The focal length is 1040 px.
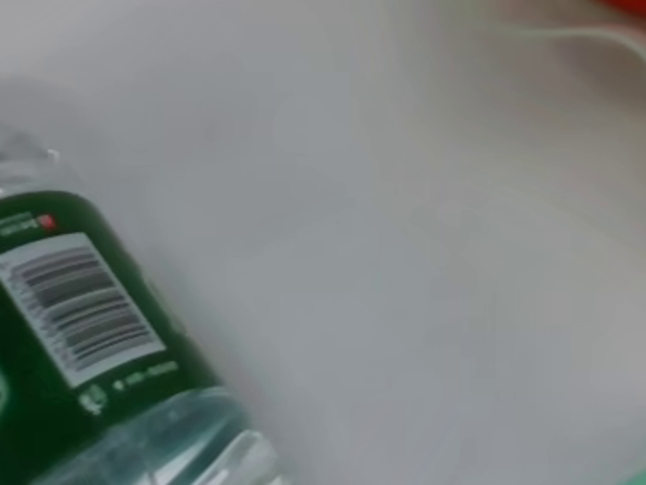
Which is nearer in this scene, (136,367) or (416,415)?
(136,367)

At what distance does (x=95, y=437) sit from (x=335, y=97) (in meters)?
0.121

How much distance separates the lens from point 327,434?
9.56 inches

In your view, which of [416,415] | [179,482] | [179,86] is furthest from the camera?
[179,86]

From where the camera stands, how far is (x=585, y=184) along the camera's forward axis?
26.0 cm

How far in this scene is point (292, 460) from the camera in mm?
241

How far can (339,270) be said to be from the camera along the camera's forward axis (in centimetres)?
25.8

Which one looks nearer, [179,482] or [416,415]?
[179,482]

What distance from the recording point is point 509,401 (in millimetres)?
242

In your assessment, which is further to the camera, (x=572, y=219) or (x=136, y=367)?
(x=572, y=219)

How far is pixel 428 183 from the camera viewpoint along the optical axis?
0.264 m

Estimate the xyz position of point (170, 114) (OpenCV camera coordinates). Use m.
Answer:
(-0.040, -0.034, 0.278)

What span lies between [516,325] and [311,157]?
68mm

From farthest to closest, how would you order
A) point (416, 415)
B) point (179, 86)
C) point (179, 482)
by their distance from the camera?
point (179, 86), point (416, 415), point (179, 482)

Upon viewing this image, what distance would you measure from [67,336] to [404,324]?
85mm

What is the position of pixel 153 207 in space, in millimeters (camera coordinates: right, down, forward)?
(-43, -9, 268)

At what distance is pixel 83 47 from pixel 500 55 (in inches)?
4.43

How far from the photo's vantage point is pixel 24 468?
18.8 centimetres

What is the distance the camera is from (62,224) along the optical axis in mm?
218

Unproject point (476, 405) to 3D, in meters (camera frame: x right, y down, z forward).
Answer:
(0.036, 0.038, 0.242)

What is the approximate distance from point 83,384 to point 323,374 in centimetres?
7.0

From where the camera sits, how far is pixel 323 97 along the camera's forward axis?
275 millimetres

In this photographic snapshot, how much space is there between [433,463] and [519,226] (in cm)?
6.3
